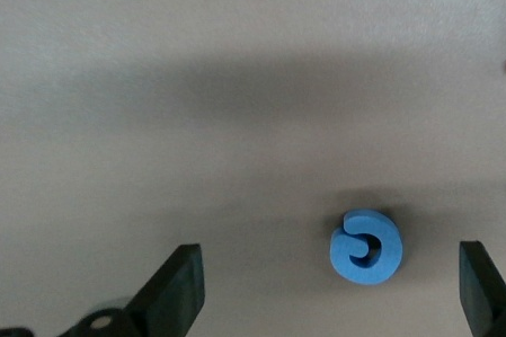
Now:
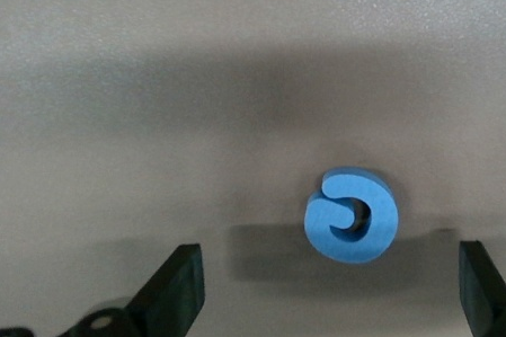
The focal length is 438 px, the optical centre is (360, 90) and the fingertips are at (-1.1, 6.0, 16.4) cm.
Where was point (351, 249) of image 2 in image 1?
[365, 273]
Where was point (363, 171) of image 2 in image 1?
[375, 213]
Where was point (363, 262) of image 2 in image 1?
[375, 283]
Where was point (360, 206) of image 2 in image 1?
[372, 240]
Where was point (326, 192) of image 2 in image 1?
[346, 229]
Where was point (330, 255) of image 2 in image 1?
[350, 277]
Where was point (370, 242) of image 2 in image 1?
[380, 268]
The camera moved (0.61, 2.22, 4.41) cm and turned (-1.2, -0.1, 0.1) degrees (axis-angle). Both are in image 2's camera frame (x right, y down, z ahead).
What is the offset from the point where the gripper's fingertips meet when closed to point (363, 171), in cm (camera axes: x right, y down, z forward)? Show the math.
Match in image 1: (375, 213)
Lens distortion: small
With the camera's turn undone = (375, 213) rotated by (1.2, 0.1, -0.1) degrees = (376, 203)
Shift in y = 203 - 171 = 32 px
Pixels from centre = 203 - 90 = 113 px
Depth = (focal length · move down - pixels from centre · move ahead) / shift = (438 · 2.22 - 113 · 4.41) / 32 = (972.36 - 498.33) / 32 = 474.03 / 32 = 14.8 cm
Right of the camera = (x - centre x) · depth / focal length = (363 - 360) · 14.8 / 438 = 0.1 cm
Down from the camera = (y - centre y) · depth / focal length = (171 - 90) · 14.8 / 438 = 2.7 cm
Offset = (right, down, depth) - fingertips = (0.1, 2.7, 14.8) - (-1.1, 6.0, 16.4) = (1.2, -3.3, -1.6) cm
Would closing now pinch that exact spot? no
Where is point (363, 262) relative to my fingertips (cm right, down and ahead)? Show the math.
Match in image 1: (375, 283)
Lens distortion: small
With the camera's turn undone = (375, 283) rotated by (1.2, 0.1, -0.1) degrees = (376, 272)
Shift in x = 376 - 363 = 13 px
Pixels from centre = 376 - 360 = 16 px
Depth = (focal length · move right - pixels from centre · move ahead) / shift = (438 · 0.61 - 16 · 4.41) / 13 = (267.18 - 70.56) / 13 = 196.62 / 13 = 15.1 cm
Right of the camera = (x - centre x) · depth / focal length = (363 - 360) · 15.1 / 438 = 0.1 cm
Down from the camera = (y - centre y) · depth / focal length = (262 - 90) · 15.1 / 438 = 5.9 cm
Offset = (right, down, depth) - fingertips = (0.1, 5.9, 15.1) - (-1.1, 6.0, 16.4) = (1.2, -0.1, -1.3) cm
Would closing now pinch that exact spot? yes
